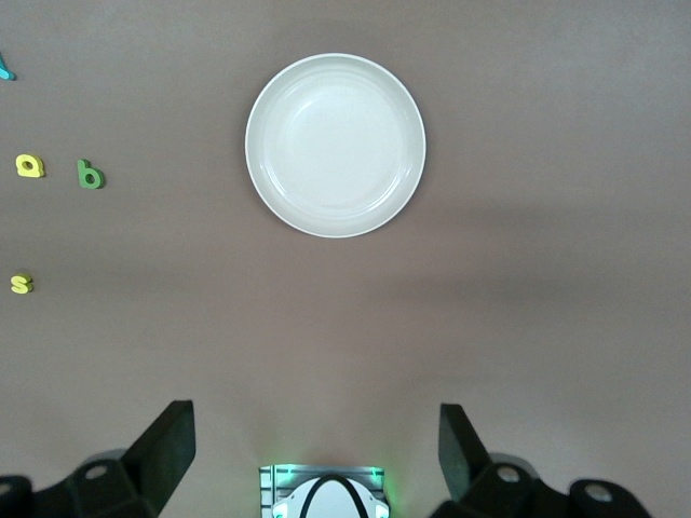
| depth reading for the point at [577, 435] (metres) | 0.623 |
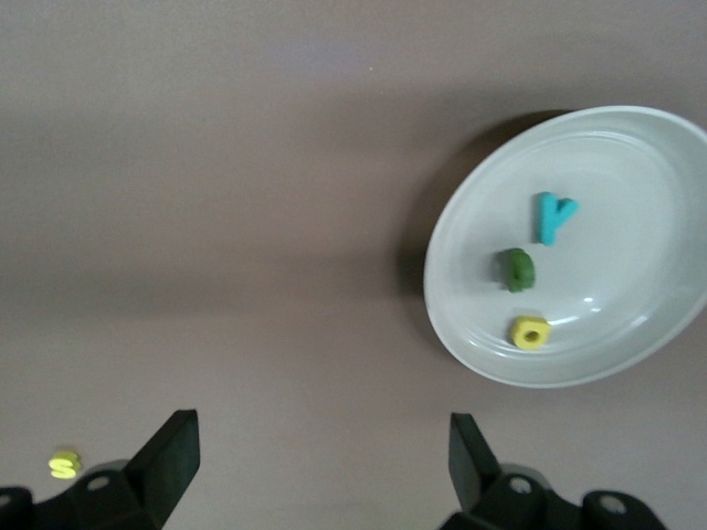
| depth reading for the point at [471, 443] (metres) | 0.124 |
